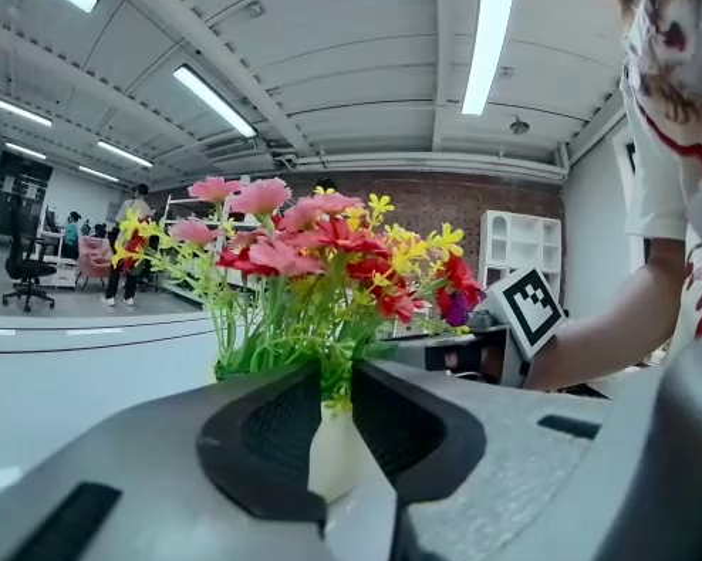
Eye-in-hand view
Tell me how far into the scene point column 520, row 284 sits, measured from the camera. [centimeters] 16.7 cm
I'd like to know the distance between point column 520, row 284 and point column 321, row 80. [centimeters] 275.3 cm
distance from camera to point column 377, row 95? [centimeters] 195.2 cm
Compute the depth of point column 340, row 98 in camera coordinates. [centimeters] 204.9 cm
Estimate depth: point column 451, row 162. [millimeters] 2538 mm
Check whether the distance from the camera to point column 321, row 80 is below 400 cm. yes
